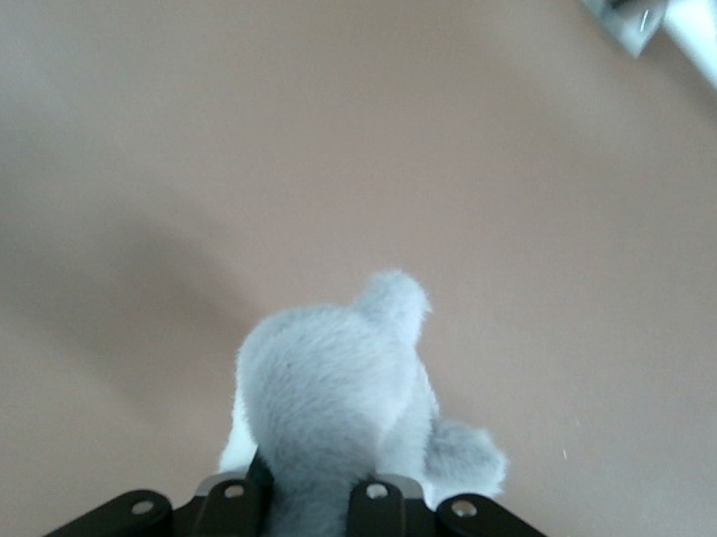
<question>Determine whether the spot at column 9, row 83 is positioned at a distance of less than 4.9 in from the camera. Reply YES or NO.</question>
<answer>NO</answer>
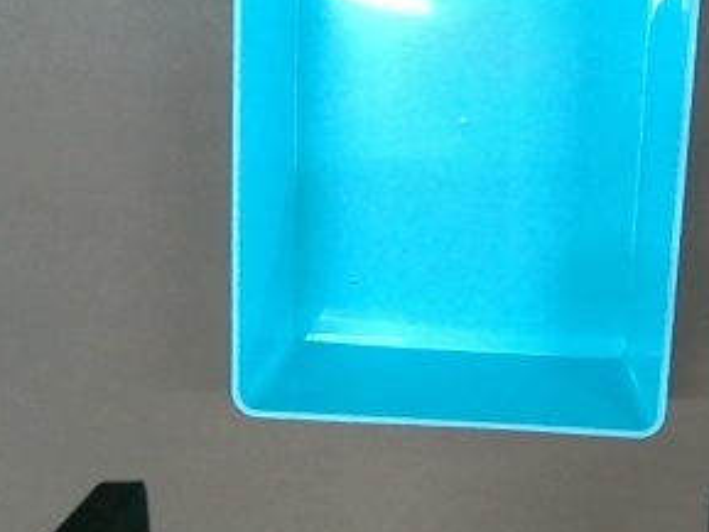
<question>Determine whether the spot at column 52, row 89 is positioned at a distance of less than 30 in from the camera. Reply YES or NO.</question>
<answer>YES</answer>
